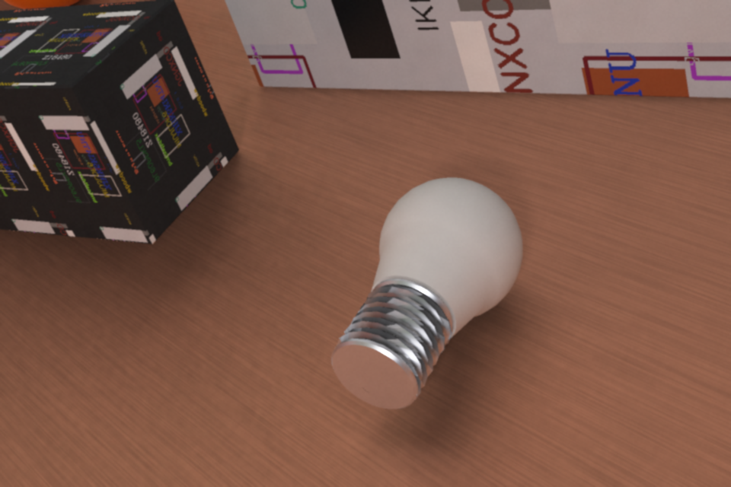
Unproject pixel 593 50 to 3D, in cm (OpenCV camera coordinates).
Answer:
(8.2, -6.9, 39.2)

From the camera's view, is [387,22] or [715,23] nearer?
[715,23]

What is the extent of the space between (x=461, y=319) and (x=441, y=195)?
1.39 inches

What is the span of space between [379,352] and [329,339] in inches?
2.44

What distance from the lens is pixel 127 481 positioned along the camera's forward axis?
0.314 m

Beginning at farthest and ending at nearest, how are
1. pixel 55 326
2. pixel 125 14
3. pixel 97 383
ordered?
pixel 125 14
pixel 55 326
pixel 97 383

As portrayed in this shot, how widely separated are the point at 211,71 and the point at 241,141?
82mm

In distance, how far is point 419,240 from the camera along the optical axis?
300 mm

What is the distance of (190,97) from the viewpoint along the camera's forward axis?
426mm

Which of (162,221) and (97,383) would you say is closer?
(97,383)

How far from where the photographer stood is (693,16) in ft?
1.190

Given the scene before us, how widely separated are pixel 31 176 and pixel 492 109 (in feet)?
0.590

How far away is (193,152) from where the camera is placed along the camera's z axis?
42.9cm

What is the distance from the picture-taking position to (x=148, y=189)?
1.345 feet

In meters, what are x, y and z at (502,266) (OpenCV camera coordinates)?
(0.038, 0.006, 0.304)

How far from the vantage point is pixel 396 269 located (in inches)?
11.70

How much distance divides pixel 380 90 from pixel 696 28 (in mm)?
141

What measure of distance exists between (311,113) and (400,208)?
16.0 cm

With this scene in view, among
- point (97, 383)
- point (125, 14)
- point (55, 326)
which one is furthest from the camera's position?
point (125, 14)

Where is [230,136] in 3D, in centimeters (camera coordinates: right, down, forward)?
(-5.5, -4.4, 44.7)

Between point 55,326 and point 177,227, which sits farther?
point 177,227

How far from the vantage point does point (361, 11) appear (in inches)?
17.17

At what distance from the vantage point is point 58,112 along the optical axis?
1.271 feet
